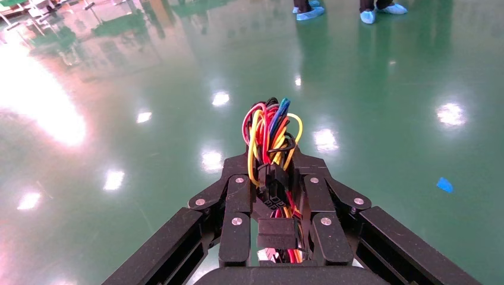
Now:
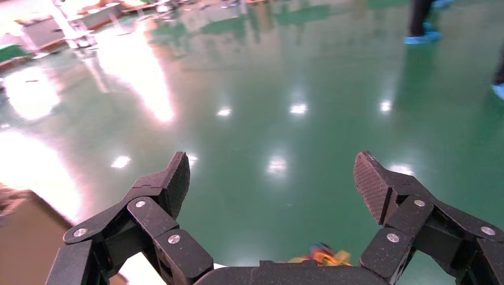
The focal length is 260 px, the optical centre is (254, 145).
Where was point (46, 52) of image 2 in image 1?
out of view
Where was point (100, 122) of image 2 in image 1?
out of view
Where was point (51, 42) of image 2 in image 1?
out of view
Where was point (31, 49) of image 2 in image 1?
out of view
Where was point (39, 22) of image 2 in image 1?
out of view
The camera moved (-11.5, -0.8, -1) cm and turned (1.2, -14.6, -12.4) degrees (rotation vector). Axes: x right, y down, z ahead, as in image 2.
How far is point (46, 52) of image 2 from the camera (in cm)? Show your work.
In image 1: out of view, so can't triangulate
Depth by eye ≈ 519.5 cm
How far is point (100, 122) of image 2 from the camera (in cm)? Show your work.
In image 1: out of view, so can't triangulate
Depth by eye ≈ 249.5 cm
